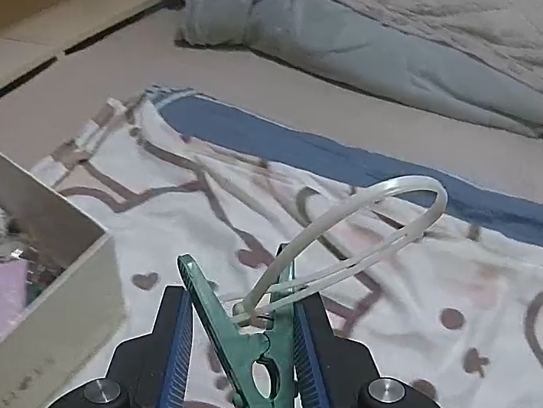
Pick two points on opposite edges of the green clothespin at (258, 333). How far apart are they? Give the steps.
True size: about 2.0 cm
Endpoints: (217, 352), (292, 319)
Size in the image = sqrt((292 - 217)^2 + (352 - 319)^2) = 82 px
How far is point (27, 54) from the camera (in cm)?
75.7
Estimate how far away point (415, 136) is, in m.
0.623
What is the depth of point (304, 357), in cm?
9.6
